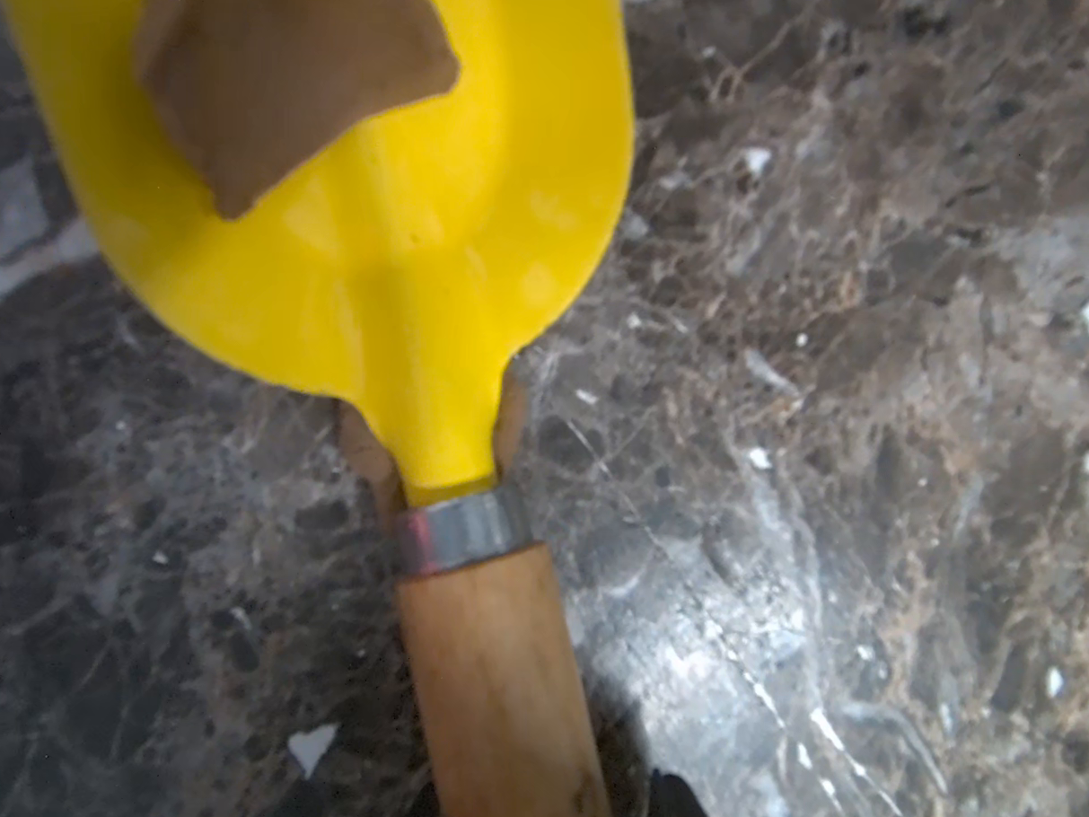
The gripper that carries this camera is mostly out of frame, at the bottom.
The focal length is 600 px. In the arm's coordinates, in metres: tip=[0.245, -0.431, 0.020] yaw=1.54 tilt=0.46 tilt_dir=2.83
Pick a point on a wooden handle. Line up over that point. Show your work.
Wooden handle: pixel (508, 734)
Spot straight below the gripper: (544, 800)
Gap right in the image ≈ -0.007 m
Gap up in the image ≈ 0.019 m
Image right, in the arm's axes = (cos(yaw), sin(yaw)) = (cos(1.54), sin(1.54)) = (0.031, 1.000)
Image up, in the arm's axes = (-sin(yaw), cos(yaw)) = (-1.000, 0.031)
Move = gap right × image right + gap up × image up = -0.007 × (0.031, 1.000) + 0.019 × (-1.000, 0.031) = (-0.019, -0.006) m
New position = tip + move = (0.245, -0.431) + (-0.019, -0.006) = (0.226, -0.437) m
Length of the move = √((-0.019)² + (-0.006)²) = 0.01992 m
Lined up to begin with (within 0.02 m)? 0.01992 < 0.02, so yes
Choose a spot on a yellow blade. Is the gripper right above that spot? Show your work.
Yellow blade: pixel (425, 244)
Spot straight below the gripper: (544, 800)
Gap right in the image ≈ -0.016 m
Gap up in the image ≈ 0.078 m
Image right, in the arm's axes = (cos(yaw), sin(yaw)) = (cos(1.54), sin(1.54)) = (0.031, 1.000)
Image up, in the arm's axes = (-sin(yaw), cos(yaw)) = (-1.000, 0.031)
Move = gap right × image right + gap up × image up = -0.016 × (0.031, 1.000) + 0.078 × (-1.000, 0.031) = (-0.078, -0.014) m
New position = tip + move = (0.245, -0.431) + (-0.078, -0.014) = (0.167, -0.445) m
Length of the move = √((-0.078)² + (-0.014)²) = 0.079 m
Lined up (within 0.02 m)? 0.079 ≥ 0.02, so no
